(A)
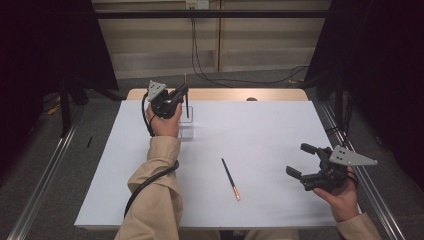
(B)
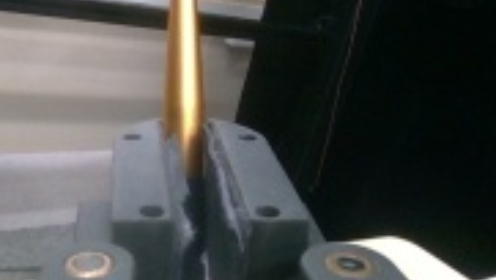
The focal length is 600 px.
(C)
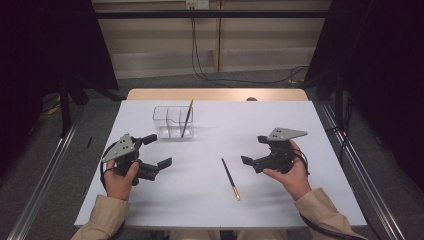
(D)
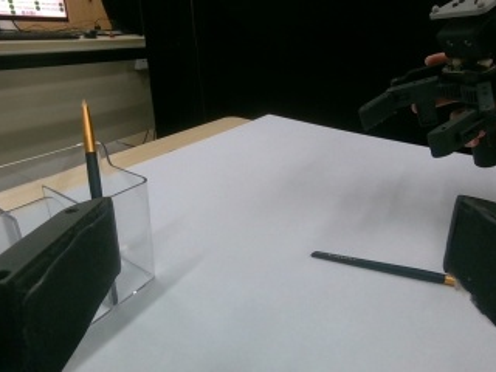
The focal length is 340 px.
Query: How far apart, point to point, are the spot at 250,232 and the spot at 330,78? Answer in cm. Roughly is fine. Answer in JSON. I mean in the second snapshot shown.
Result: {"answer_cm": 142}
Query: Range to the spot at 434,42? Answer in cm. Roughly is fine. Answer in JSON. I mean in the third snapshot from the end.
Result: {"answer_cm": 144}
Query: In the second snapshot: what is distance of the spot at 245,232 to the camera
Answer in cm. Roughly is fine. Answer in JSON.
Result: {"answer_cm": 8}
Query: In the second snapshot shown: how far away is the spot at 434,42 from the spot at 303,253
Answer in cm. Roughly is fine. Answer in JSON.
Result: {"answer_cm": 144}
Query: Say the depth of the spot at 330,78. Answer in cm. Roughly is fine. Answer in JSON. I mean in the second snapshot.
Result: {"answer_cm": 147}
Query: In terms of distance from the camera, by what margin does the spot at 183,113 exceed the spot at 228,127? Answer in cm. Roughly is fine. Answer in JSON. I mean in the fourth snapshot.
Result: {"answer_cm": 88}
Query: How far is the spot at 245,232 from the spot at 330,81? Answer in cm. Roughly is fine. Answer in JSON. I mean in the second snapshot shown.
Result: {"answer_cm": 142}
